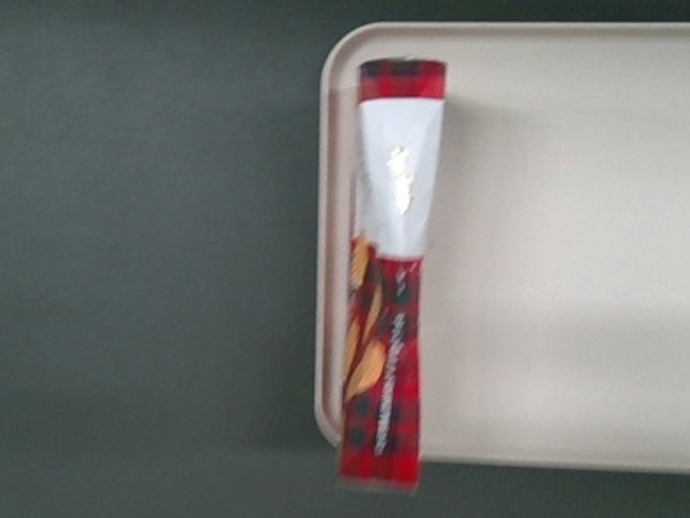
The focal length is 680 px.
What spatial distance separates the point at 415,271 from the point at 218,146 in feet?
0.550

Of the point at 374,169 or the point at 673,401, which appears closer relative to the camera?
the point at 374,169

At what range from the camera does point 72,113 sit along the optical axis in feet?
1.406

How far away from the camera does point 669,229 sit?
16.38 inches

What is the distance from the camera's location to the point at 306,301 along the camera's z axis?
0.434 metres

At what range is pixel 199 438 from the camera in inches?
17.62

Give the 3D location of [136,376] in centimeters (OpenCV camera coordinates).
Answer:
(-14.0, 7.9, 44.5)

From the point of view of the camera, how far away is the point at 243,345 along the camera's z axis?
1.440 feet

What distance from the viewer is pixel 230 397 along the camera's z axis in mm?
443

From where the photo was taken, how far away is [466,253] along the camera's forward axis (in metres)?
0.423

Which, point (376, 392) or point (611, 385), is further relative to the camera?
point (611, 385)

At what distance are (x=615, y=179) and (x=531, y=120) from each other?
0.200 feet

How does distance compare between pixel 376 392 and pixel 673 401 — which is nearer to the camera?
pixel 376 392

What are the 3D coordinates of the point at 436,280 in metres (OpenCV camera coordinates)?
(0.056, 0.014, 0.426)

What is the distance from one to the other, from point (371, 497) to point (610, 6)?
0.332 meters

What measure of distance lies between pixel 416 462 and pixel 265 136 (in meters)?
0.215

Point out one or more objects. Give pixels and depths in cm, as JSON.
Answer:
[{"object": "cookie box", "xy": [388, 318], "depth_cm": 32.4}, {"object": "tray", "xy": [650, 266], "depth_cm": 41.9}]

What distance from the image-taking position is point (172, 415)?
44.7 cm
